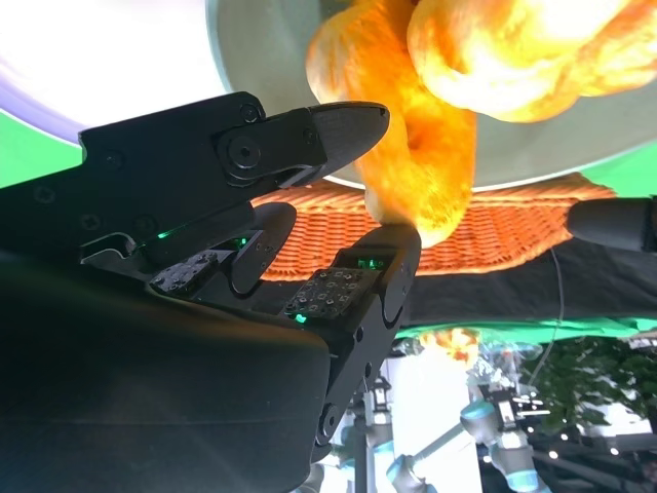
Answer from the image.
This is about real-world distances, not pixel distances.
Straight-line distance, point <74, 91> to point <318, 190>: 17 cm.
The camera is separated from point <606, 290> by 88 cm.
In this image, the depth of point <409, 352> is roughly 103 cm.
For point <597, 417> versus point <28, 38>, the deeper object is point <597, 417>.
